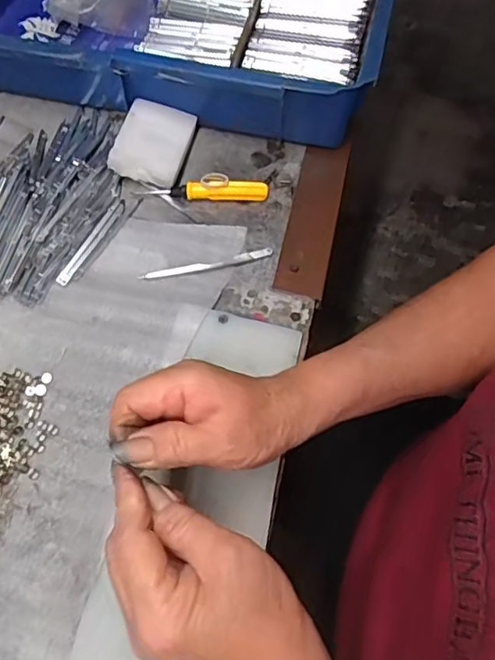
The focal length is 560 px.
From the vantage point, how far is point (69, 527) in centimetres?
35.7

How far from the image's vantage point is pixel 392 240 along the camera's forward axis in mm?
1210

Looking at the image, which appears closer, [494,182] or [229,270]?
[229,270]

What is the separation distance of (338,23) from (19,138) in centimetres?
31.2

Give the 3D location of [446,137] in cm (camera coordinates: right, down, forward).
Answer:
(45.9, -44.8, 130.2)

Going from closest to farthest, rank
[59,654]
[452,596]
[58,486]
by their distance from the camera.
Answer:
[452,596], [59,654], [58,486]

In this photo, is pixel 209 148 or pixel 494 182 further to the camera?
pixel 494 182

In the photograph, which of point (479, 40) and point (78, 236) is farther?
point (479, 40)

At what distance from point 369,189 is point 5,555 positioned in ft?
3.697

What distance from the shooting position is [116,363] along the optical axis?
0.401 meters

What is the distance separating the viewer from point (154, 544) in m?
0.260

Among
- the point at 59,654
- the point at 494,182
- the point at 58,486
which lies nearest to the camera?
the point at 59,654

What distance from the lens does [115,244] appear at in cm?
45.3

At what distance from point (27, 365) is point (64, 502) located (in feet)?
0.333

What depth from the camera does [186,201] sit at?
47.3 cm

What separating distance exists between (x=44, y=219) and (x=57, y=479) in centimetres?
20.3

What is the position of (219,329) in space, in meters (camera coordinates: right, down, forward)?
(-0.021, -0.002, 0.416)

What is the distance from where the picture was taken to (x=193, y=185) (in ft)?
1.528

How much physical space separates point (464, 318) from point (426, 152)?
108.2 cm

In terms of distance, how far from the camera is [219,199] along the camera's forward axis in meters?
0.471

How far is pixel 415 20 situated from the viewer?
1.479m

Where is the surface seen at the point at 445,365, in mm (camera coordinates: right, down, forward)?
(117, 19, 350)

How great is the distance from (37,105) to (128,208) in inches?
6.39
